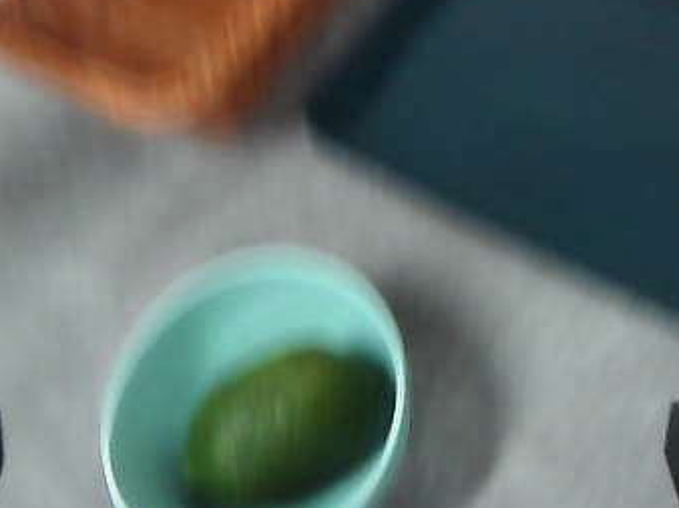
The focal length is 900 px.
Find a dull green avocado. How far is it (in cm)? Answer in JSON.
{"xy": [306, 414], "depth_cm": 33.6}
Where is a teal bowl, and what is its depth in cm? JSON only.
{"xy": [258, 304], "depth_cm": 37.0}
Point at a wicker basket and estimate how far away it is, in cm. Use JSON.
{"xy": [97, 55], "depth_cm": 54.8}
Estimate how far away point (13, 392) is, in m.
0.44
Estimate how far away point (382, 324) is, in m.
0.33
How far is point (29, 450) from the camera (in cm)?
42.3
